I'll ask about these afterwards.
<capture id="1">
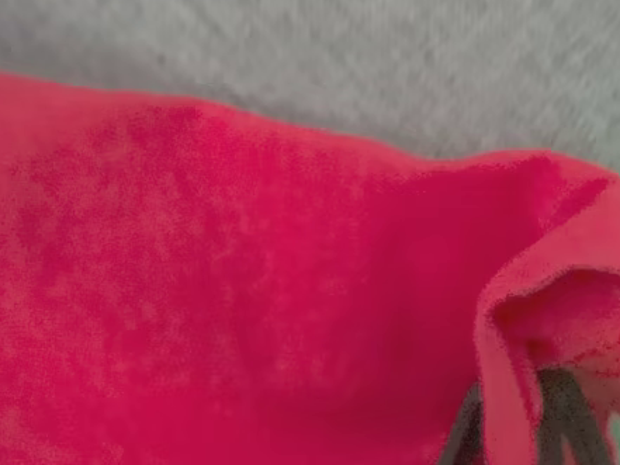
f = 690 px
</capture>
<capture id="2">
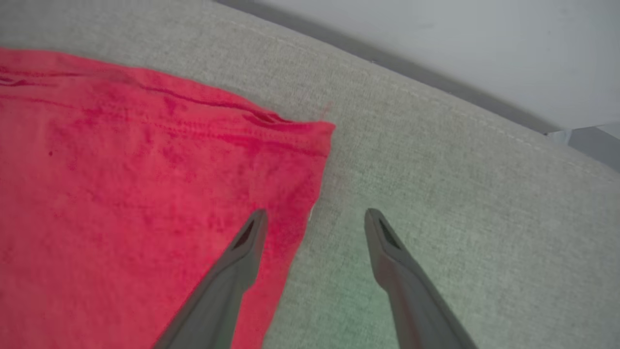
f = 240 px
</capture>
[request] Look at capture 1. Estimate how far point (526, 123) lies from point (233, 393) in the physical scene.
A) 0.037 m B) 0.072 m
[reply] B)
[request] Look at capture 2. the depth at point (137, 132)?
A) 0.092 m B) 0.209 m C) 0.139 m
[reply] C)
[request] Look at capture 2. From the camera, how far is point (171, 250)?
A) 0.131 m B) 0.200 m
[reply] A)
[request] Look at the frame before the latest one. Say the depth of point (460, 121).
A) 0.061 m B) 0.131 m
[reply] B)
